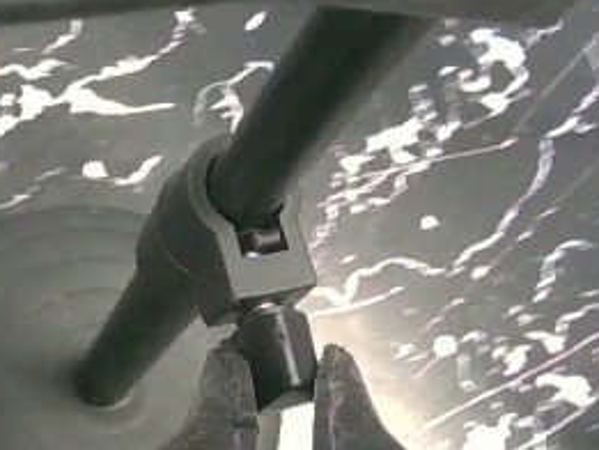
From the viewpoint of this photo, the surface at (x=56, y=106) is 30.2 centimeters away.
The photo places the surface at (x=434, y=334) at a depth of 32.2 centimeters.
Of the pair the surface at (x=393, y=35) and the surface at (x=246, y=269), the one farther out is the surface at (x=246, y=269).
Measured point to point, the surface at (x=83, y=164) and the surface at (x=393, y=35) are 21.4 centimeters apart.
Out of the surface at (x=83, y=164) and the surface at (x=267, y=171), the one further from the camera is the surface at (x=83, y=164).
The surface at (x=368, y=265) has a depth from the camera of 32.4 centimeters.
